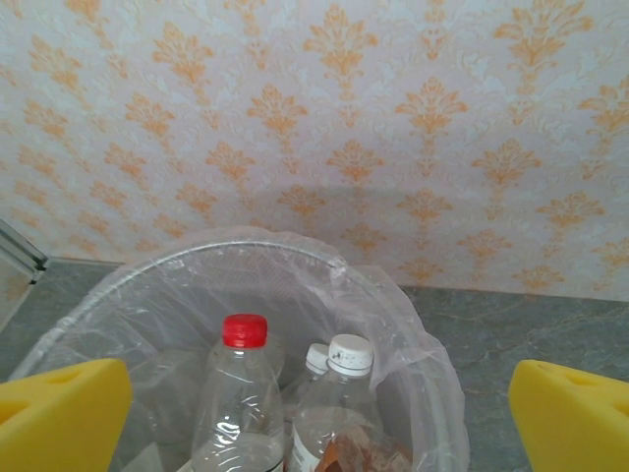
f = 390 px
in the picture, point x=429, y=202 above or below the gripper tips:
Above.
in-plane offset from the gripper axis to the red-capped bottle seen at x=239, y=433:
Left: 55 mm, then down: 168 mm.
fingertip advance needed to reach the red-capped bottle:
108 mm.
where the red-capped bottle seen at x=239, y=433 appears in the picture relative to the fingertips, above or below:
Below.
